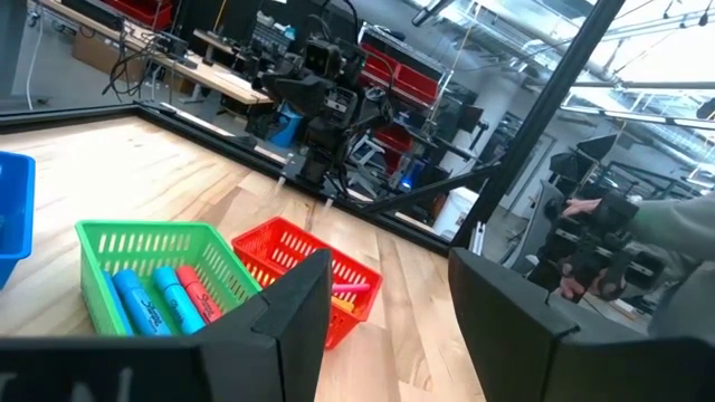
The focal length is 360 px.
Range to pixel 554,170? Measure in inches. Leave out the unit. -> 185.8
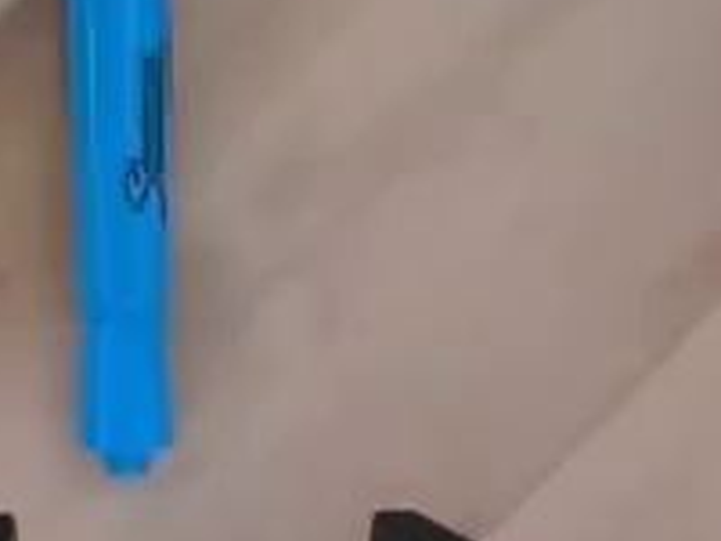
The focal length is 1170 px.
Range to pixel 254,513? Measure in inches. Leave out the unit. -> 9.0
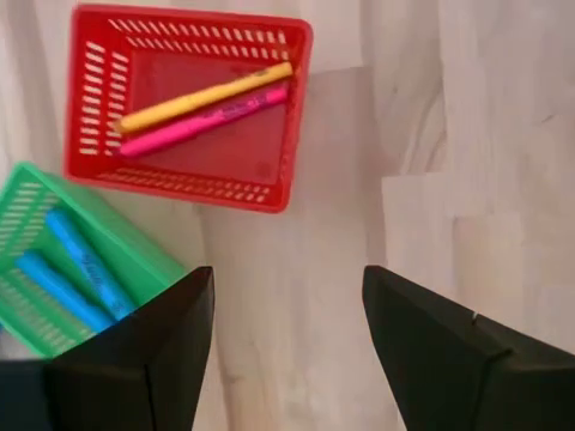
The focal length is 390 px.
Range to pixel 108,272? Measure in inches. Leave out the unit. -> 12.2
